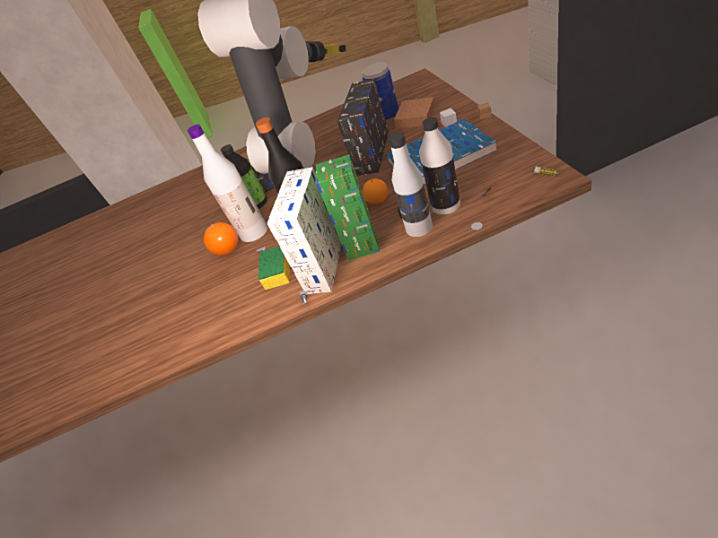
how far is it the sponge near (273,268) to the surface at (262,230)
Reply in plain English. Straight line: 0.195 m.
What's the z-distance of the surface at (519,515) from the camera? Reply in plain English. Depth: 1.208 m.
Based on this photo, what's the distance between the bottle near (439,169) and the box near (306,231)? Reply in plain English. About 0.308 m apart.
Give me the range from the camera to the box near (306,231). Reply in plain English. Roughly 0.867 m.
